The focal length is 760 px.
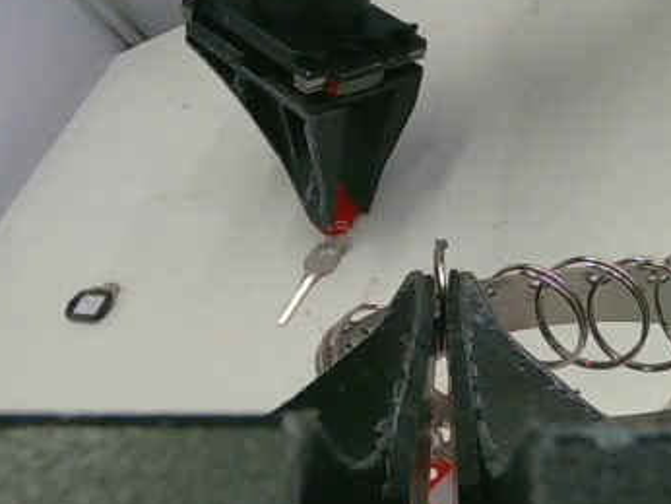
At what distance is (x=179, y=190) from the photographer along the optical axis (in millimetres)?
567

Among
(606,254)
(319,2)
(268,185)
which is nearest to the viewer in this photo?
(606,254)

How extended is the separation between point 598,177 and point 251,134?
0.968 ft

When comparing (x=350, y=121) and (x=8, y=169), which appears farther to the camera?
(x=8, y=169)

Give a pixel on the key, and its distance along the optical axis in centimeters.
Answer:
[307,282], 41.2 centimeters

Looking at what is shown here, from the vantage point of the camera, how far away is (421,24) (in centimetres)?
52.0

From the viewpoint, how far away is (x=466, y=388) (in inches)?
3.50

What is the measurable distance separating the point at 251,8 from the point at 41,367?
28.9 centimetres

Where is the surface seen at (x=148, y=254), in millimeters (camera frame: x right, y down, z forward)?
(-123, 1, 534)

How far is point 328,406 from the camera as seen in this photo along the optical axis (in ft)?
0.278

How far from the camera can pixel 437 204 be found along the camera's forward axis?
38.9 cm

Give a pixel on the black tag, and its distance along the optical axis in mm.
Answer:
[92, 303], 526 mm

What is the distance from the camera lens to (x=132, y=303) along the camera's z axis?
505 mm

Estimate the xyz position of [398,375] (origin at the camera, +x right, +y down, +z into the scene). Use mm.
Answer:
(8, 15, 94)

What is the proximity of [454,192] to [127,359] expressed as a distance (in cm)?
21.9

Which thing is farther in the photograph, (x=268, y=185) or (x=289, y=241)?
(x=268, y=185)

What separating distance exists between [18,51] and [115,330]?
44.3cm

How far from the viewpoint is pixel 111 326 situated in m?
0.504

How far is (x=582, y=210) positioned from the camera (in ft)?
1.074
